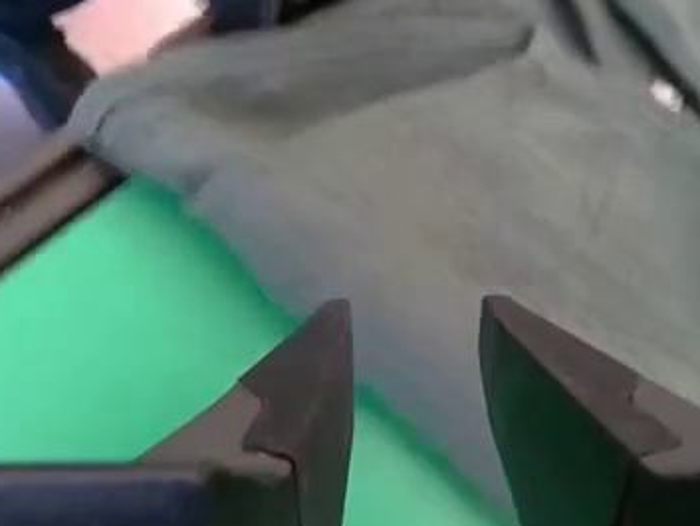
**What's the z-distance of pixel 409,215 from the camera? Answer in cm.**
About 17.1 centimeters.

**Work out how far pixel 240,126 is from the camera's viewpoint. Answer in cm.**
16.6 centimeters or so.

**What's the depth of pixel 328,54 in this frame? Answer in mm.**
I'd say 172 millimeters.

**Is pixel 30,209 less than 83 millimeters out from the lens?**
No.

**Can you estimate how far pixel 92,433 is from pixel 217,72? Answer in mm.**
Just about 93 millimeters.

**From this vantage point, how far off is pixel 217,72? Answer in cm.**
It's roughly 16.3 centimeters from the lens.

